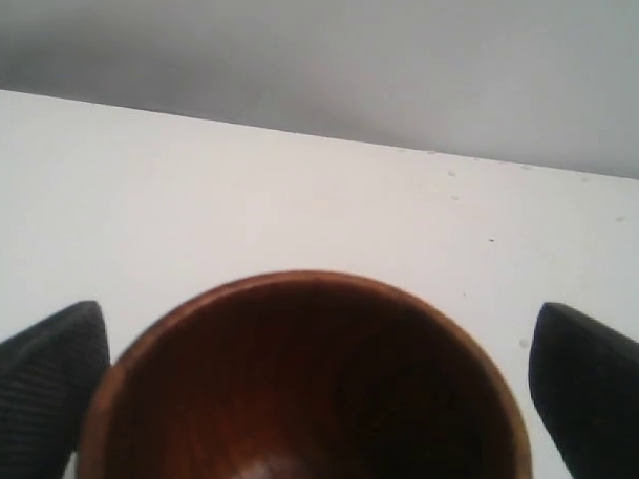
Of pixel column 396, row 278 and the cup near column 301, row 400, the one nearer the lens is the cup near column 301, row 400.
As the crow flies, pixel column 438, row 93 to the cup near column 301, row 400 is twenty-six centimetres.
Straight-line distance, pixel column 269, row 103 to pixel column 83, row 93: sixteen centimetres.
